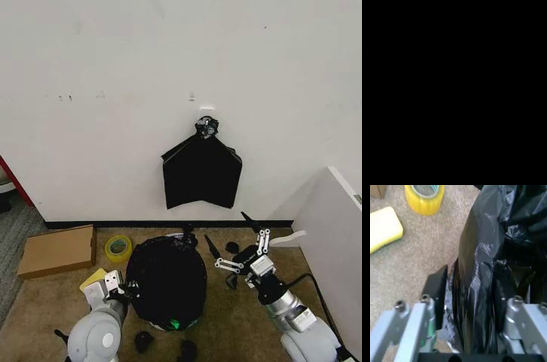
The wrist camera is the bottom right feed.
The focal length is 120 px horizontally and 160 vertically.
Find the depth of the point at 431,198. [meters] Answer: About 0.358 m.
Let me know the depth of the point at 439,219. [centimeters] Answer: About 39.9 cm.
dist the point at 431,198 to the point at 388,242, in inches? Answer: About 6.2 in.
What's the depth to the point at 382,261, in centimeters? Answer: About 31.1 cm.
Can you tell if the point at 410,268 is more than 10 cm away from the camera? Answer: Yes.
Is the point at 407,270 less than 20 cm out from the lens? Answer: No.
